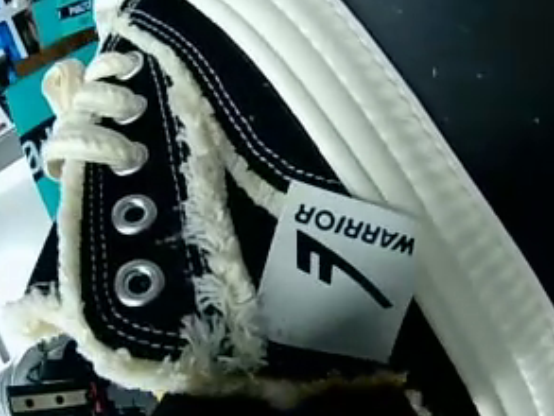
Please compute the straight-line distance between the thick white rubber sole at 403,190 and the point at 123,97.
8.6 cm
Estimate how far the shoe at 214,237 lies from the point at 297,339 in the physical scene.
3.0 cm
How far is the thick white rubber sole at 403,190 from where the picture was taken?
8.7 cm
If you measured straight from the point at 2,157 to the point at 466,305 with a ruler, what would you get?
394.5 cm
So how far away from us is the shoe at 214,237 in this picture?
9.2 cm
